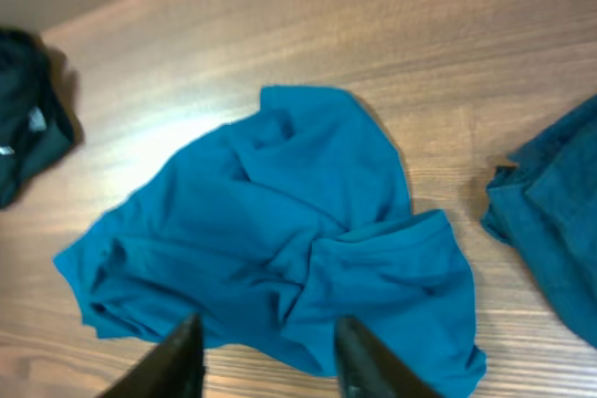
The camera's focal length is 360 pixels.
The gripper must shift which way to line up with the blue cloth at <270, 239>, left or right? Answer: Left.
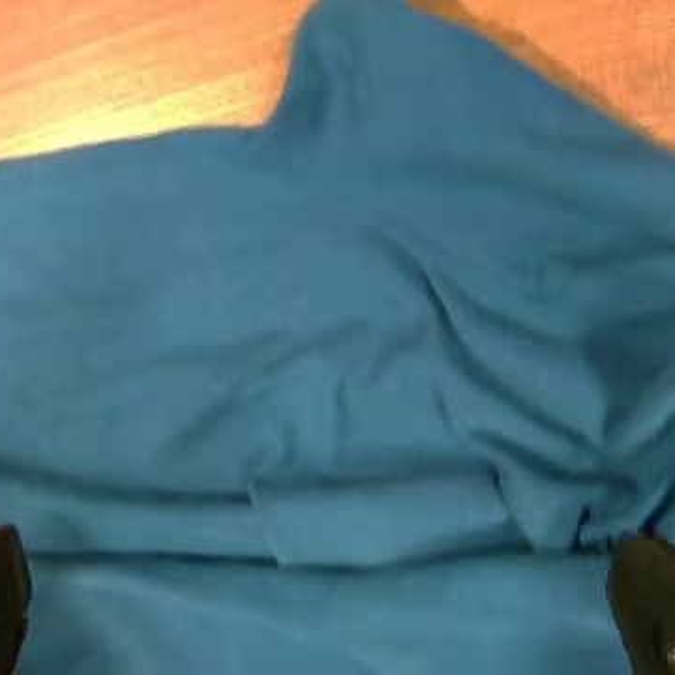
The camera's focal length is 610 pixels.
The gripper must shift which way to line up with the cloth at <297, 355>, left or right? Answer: Left.
